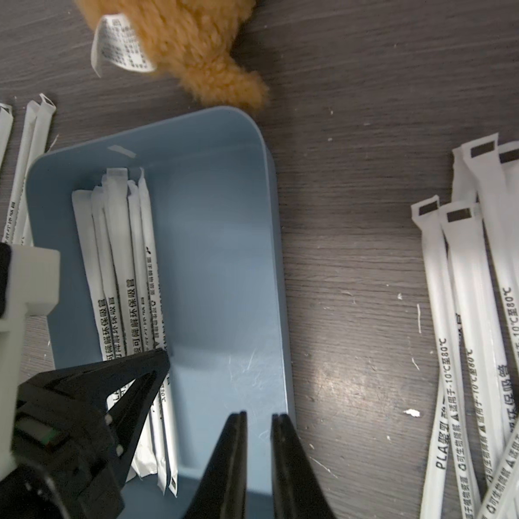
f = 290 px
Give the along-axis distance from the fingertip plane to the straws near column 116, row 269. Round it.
14 centimetres forward.
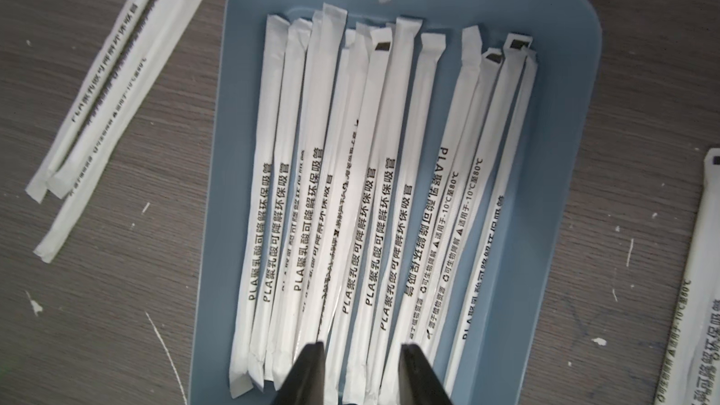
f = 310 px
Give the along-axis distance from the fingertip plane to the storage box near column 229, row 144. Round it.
10 centimetres forward.
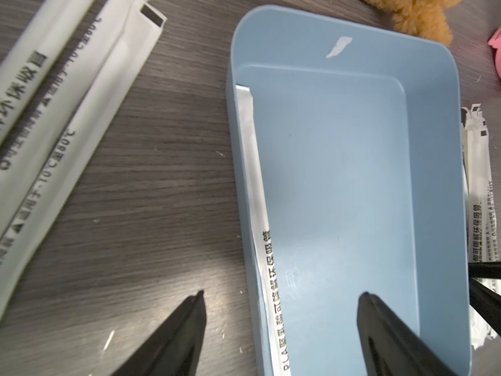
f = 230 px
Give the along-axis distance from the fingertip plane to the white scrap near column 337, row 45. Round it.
10 centimetres forward.
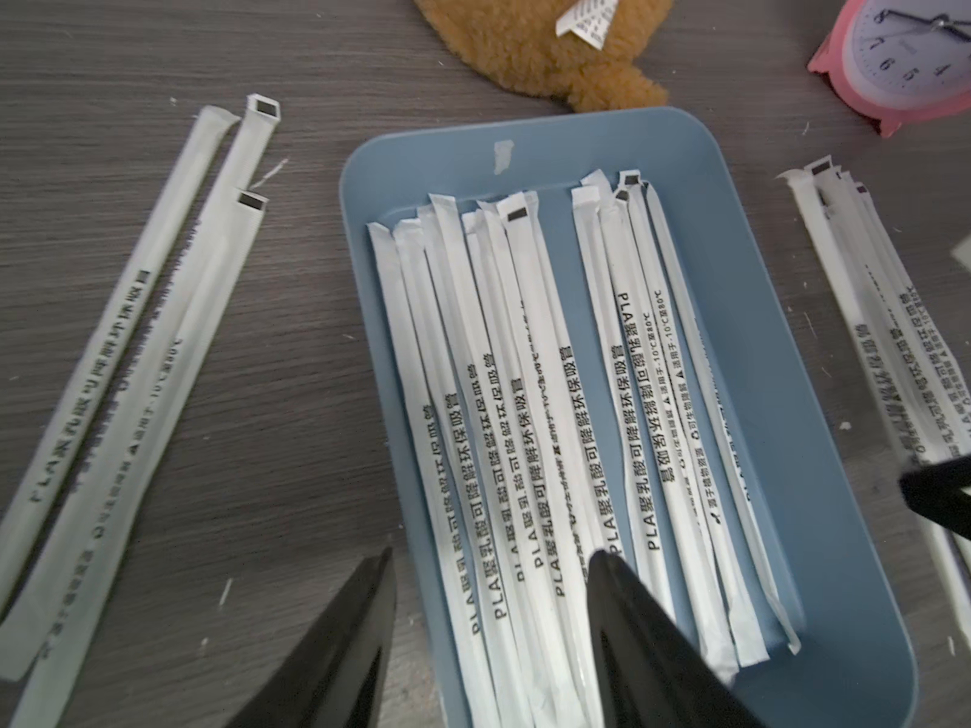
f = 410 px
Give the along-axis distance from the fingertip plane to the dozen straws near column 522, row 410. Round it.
9 centimetres forward.
